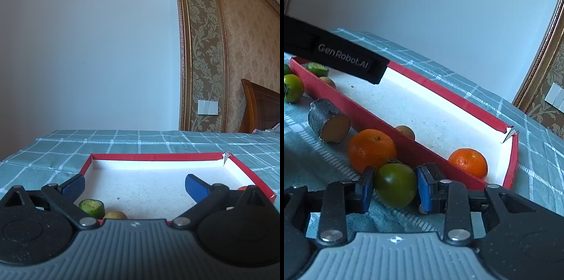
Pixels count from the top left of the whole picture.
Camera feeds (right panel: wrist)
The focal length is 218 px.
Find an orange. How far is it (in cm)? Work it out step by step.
Position in the image: (371, 148)
Opposite edges: (347, 154), (395, 144)
Apparent size = √((395 - 347)² + (154 - 144)²) = 49 px
True size ≈ 4.2 cm
Depth = focal length · true size / apparent size = 218 · 4.2 / 49 = 18.7 cm
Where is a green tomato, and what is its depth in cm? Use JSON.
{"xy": [396, 189], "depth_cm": 12.6}
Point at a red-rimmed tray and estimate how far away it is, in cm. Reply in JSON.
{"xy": [369, 117], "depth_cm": 21.7}
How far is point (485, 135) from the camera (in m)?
0.338
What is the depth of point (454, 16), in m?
0.809
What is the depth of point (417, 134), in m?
0.278
